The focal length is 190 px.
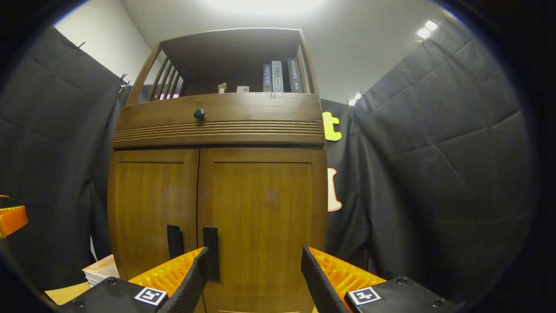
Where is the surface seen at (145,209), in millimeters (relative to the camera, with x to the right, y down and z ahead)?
(-312, 136, 336)

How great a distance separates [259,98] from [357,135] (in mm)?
1010

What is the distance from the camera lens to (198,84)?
32.21 inches

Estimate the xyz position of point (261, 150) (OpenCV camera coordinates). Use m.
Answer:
(-0.034, -0.014, 0.383)

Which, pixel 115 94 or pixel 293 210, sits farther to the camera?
pixel 115 94

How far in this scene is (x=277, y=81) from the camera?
1.862ft

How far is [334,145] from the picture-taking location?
1283 mm

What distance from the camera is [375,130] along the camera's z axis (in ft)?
3.318

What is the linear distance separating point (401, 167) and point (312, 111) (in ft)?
2.283

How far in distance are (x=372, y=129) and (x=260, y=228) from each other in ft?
3.304

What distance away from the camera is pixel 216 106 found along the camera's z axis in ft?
1.256

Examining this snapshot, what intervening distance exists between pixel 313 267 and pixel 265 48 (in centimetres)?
78.9

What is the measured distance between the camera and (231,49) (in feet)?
2.075

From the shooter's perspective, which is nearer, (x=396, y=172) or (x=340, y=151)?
(x=396, y=172)

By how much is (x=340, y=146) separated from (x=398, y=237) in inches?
31.39

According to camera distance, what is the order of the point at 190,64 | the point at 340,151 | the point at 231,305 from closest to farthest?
1. the point at 231,305
2. the point at 190,64
3. the point at 340,151

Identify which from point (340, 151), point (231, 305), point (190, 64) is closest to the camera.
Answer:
point (231, 305)

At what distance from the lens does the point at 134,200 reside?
33.6 cm

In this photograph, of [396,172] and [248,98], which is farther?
[396,172]

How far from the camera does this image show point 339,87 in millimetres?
1456

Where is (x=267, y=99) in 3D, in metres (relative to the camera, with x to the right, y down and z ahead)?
(-0.020, -0.146, 0.400)

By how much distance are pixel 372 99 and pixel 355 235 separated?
3.190ft

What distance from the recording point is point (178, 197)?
350 millimetres
